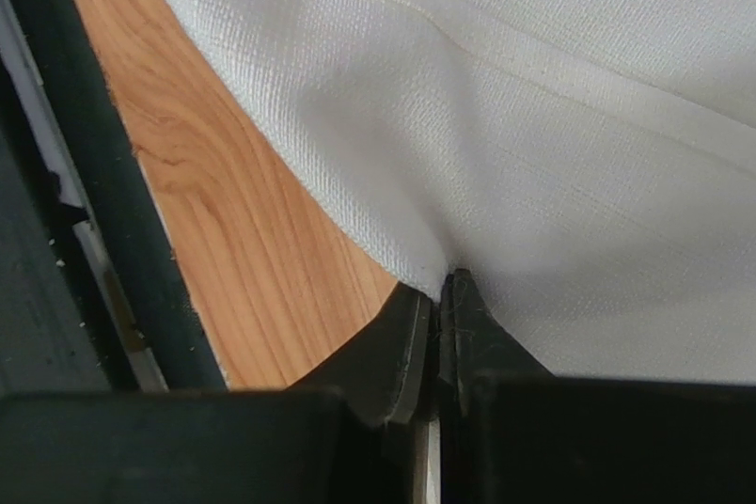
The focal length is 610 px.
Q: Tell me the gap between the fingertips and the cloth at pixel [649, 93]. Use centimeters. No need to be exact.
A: 7
